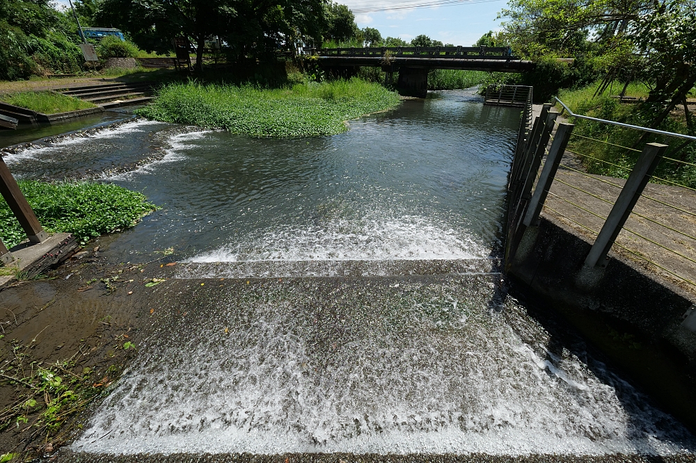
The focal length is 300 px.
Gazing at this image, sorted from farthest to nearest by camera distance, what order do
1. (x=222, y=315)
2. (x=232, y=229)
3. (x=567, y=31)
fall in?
(x=567, y=31), (x=232, y=229), (x=222, y=315)

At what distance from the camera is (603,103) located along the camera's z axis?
12.5 metres

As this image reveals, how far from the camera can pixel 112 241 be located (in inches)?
242

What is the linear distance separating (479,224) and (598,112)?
30.9 ft

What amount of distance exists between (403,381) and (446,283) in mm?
1935

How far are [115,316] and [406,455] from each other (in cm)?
413

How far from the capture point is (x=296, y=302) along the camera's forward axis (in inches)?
177

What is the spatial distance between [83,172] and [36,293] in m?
6.43

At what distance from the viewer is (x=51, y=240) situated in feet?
17.3

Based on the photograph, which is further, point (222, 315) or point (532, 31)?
point (532, 31)

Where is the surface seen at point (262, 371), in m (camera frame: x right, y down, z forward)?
(-1.00, 1.65, 3.53)

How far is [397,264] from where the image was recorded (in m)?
5.40

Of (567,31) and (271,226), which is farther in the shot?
(567,31)

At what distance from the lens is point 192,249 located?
595 centimetres

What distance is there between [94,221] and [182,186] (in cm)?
297

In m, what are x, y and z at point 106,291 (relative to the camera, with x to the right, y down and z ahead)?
(-3.73, 0.93, 4.64)

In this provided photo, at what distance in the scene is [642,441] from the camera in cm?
294

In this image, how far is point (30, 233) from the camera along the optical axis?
5.05 metres

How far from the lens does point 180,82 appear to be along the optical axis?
2192 cm

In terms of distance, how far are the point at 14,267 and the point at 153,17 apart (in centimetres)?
2397

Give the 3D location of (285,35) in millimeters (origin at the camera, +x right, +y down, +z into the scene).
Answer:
(-5801, -18247, 27969)

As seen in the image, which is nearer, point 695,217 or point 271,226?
point 695,217

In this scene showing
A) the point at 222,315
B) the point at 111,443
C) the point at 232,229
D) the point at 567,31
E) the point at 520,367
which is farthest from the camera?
the point at 567,31
